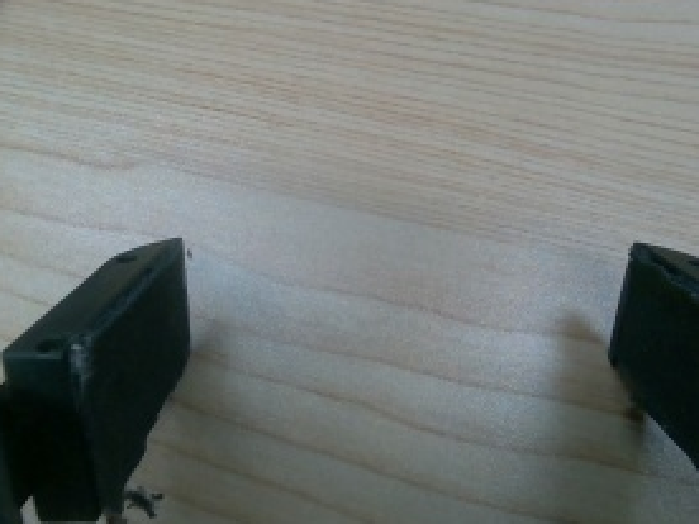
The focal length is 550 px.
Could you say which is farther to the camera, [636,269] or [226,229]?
[226,229]

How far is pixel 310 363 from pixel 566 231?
6.0 centimetres

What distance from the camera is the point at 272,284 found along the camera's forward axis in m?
0.109

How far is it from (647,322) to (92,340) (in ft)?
0.247

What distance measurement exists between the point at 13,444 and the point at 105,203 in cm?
6.7

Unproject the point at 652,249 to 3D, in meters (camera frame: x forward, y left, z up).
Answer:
(0.084, -0.046, 0.002)

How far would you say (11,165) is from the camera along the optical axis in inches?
4.80

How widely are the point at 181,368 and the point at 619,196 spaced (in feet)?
0.318

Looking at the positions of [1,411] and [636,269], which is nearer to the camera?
[1,411]

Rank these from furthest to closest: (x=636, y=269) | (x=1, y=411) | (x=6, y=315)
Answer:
(x=6, y=315) → (x=636, y=269) → (x=1, y=411)

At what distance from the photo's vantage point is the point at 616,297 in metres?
0.109

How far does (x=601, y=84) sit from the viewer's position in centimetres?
13.4

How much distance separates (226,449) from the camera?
0.095m

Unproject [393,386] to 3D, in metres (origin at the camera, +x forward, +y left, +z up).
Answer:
(0.100, -0.008, -0.022)

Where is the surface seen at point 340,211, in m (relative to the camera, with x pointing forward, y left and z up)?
(0.117, 0.002, 0.011)

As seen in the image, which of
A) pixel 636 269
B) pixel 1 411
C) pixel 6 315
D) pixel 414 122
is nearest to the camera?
pixel 1 411

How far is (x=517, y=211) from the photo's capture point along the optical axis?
0.117 metres

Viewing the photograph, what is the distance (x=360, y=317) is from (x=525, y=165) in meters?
0.052

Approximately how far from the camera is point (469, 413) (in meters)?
0.098

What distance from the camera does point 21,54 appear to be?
0.451 ft

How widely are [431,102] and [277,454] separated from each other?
8.6 centimetres

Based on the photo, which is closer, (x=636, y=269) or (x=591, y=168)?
(x=636, y=269)

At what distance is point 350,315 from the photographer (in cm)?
10.7
